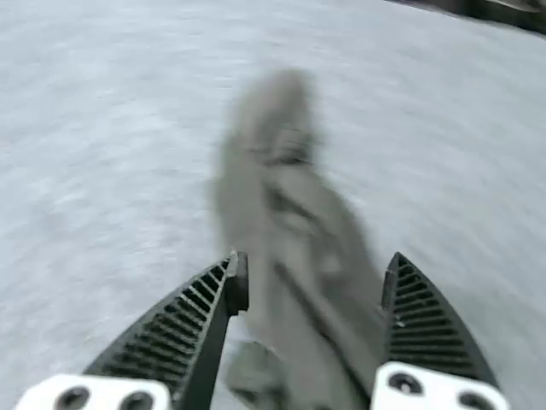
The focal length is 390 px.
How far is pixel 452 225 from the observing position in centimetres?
31.8

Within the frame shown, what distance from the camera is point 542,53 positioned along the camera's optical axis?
15.34 inches

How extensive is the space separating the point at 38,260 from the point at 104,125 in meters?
0.127

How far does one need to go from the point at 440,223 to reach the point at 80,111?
1.082 ft

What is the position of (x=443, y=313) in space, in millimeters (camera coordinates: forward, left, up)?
(97, -45, -28)

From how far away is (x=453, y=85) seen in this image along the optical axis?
1.216 ft

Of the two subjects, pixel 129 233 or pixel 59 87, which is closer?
pixel 129 233

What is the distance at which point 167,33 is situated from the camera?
1.280 ft

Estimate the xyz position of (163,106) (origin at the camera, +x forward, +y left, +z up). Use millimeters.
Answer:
(359, 92, 87)

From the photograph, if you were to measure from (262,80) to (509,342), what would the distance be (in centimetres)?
29.4

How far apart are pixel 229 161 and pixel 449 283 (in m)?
0.199

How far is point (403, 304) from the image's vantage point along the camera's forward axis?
0.101 metres

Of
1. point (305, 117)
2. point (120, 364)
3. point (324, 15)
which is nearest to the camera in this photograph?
point (120, 364)

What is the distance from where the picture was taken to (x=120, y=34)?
1.277 feet

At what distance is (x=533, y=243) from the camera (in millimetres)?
312

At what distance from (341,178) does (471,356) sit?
25.8 cm

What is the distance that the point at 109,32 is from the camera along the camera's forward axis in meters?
0.391

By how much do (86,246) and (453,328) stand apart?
286 mm

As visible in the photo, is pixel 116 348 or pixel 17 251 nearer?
pixel 116 348

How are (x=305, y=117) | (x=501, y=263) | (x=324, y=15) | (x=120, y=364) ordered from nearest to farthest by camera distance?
(x=120, y=364) < (x=501, y=263) < (x=305, y=117) < (x=324, y=15)

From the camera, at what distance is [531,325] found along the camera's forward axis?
288 millimetres

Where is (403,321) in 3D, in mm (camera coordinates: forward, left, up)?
(95, -34, -29)

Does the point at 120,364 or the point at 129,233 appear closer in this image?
the point at 120,364
